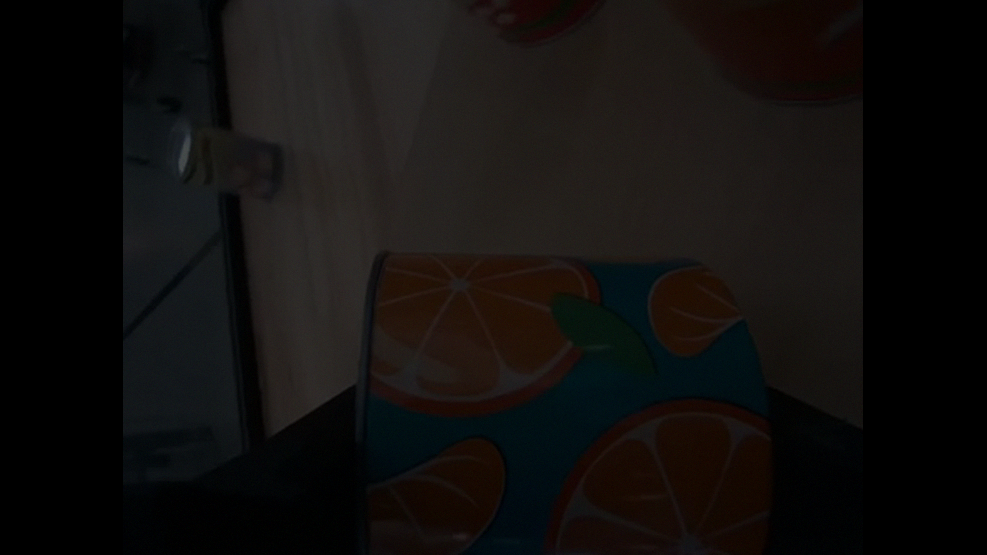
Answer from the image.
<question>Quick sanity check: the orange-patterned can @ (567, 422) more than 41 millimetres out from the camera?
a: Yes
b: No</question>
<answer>a</answer>
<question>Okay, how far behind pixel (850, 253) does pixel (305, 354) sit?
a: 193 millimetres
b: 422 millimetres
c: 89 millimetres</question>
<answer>b</answer>
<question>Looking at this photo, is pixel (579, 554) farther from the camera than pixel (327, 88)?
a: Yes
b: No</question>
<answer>b</answer>
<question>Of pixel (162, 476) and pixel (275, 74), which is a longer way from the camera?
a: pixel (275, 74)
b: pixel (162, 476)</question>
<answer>b</answer>
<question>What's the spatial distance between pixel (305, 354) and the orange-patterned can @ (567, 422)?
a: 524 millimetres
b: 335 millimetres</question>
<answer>a</answer>
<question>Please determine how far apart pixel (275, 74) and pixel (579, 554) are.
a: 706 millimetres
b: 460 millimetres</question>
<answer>a</answer>
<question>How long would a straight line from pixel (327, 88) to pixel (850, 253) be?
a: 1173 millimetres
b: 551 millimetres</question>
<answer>b</answer>
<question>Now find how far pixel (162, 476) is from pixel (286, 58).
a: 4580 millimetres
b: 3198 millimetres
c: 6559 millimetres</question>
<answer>b</answer>
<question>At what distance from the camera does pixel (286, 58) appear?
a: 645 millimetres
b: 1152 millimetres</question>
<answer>a</answer>
